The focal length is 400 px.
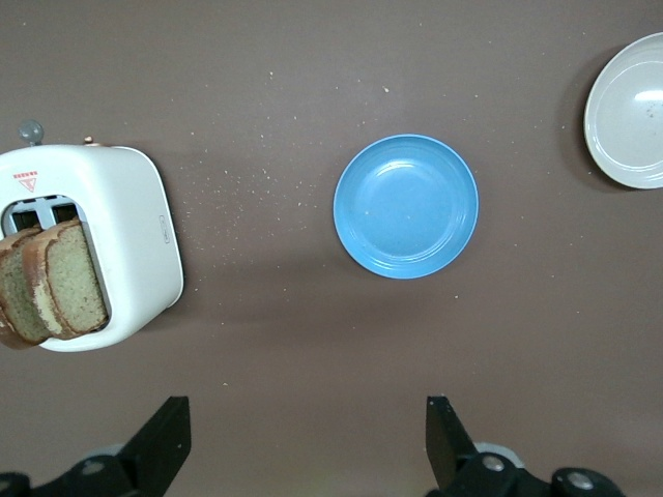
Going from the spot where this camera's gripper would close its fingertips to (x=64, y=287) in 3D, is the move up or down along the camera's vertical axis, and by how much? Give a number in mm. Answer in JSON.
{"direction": "up", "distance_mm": 30}

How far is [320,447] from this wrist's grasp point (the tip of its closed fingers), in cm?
54.9

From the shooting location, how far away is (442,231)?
0.57 metres

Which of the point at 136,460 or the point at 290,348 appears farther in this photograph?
the point at 290,348

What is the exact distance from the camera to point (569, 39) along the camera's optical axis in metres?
0.53

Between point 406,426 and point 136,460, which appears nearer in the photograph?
point 136,460

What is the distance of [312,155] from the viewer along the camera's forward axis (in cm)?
55.5

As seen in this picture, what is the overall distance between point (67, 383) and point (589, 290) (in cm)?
81.5

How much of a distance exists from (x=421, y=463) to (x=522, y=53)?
2.088ft

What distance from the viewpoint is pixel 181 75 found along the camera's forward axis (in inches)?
20.89

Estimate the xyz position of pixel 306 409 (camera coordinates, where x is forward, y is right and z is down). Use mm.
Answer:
(635, -46, 249)

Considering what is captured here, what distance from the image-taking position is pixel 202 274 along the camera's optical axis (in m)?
0.59

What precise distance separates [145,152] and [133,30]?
15.5 cm

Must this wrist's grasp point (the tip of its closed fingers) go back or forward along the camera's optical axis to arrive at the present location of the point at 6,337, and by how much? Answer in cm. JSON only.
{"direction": "forward", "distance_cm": 19.9}

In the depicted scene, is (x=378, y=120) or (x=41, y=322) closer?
(x=41, y=322)

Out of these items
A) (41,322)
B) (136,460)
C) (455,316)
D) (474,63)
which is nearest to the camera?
(136,460)

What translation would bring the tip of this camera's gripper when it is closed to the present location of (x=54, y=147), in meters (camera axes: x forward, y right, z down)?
(0.235, -0.272, -0.168)

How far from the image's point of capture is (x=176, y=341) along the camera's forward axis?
60.8cm

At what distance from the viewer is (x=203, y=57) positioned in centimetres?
52.7

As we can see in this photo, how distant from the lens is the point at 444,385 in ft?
2.07

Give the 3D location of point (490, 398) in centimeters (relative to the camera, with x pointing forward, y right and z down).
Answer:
(63.5, 24.8, 23.1)

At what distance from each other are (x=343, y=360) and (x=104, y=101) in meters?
0.50

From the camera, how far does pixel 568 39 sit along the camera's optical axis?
0.53 meters

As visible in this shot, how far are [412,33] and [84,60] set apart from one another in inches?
17.10

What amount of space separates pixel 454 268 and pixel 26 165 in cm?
53.2

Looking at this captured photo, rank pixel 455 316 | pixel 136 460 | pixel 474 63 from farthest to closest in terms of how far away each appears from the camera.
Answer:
pixel 455 316 > pixel 474 63 > pixel 136 460

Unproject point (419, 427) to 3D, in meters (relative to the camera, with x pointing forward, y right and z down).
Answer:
(0.644, 0.136, 0.281)
